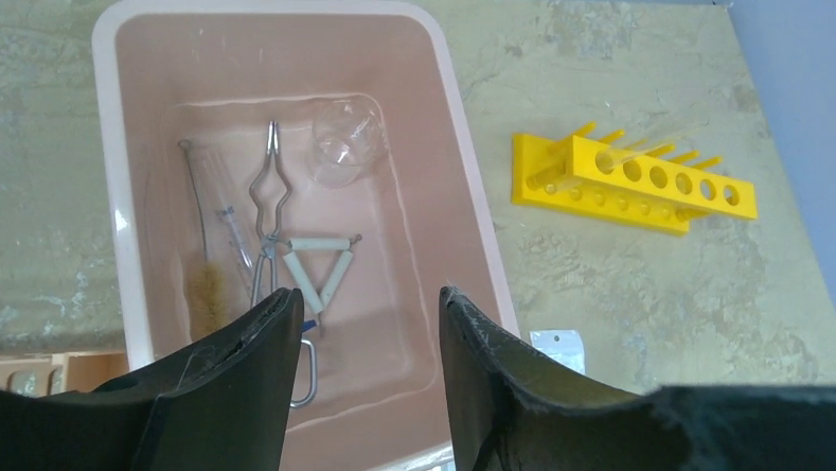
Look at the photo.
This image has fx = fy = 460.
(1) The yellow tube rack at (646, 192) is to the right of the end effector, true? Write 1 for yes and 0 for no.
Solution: 1
